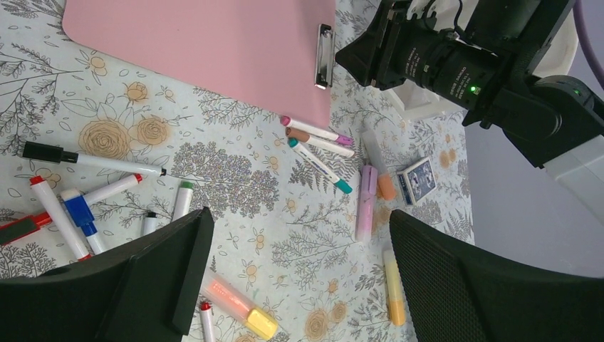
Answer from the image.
If I'm looking through this camera, how far away is point (x=343, y=254)? [mm] A rough figure will do. Don't use digits.
Four hundred forty-three millimetres.

Say whether point (x=459, y=318) is located less than 48 millimetres from the camera that shot this.
No.

What's the camera depth reading for point (x=248, y=283)? [mm] A rough figure will do. Don't use digits.
Three hundred forty-seven millimetres.

